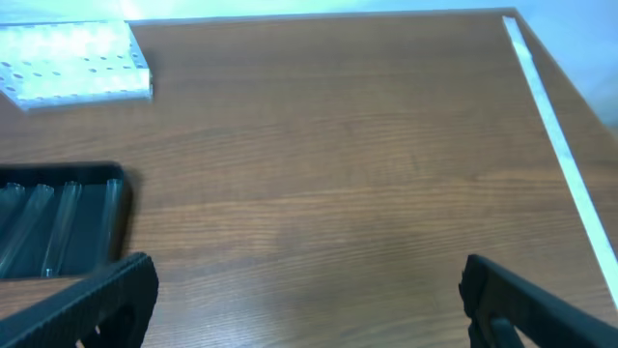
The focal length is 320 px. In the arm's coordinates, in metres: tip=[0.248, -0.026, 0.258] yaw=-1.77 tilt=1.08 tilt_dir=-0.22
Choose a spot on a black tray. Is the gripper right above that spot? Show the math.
Black tray: pixel (95, 228)
Spot straight below the gripper: (293, 346)
Offset right in the picture ≈ -0.215 m
Offset up in the picture ≈ 0.100 m
Picture right, in the arm's axes = (cos(yaw), sin(yaw)) = (cos(-1.77), sin(-1.77)) = (-0.198, -0.980)
Picture up, in the arm's axes = (-sin(yaw), cos(yaw)) = (0.980, -0.198)
Move = offset right × picture right + offset up × picture up = -0.215 × (-0.198, -0.980) + 0.100 × (0.980, -0.198) = (0.141, 0.191) m
Target = tip + move = (0.248, -0.026) + (0.141, 0.191) = (0.389, 0.165) m
Distance to move = √(0.141² + 0.191²) = 0.237 m
Lined up (within 0.02 m)? 0.237 ≥ 0.02, so no
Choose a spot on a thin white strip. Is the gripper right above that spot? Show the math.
Thin white strip: pixel (602, 246)
Spot straight below the gripper: (293, 346)
Offset right in the picture ≈ 0.358 m
Offset up in the picture ≈ 0.115 m
Picture right, in the arm's axes = (cos(yaw), sin(yaw)) = (cos(-1.77), sin(-1.77)) = (-0.198, -0.980)
Picture up, in the arm's axes = (-sin(yaw), cos(yaw)) = (0.980, -0.198)
Move = offset right × picture right + offset up × picture up = 0.358 × (-0.198, -0.980) + 0.115 × (0.980, -0.198) = (0.042, -0.374) m
Target = tip + move = (0.248, -0.026) + (0.042, -0.374) = (0.290, -0.400) m
Distance to move = √(0.042² + (-0.374)²) = 0.376 m
Lined up (within 0.02 m)? 0.376 ≥ 0.02, so no
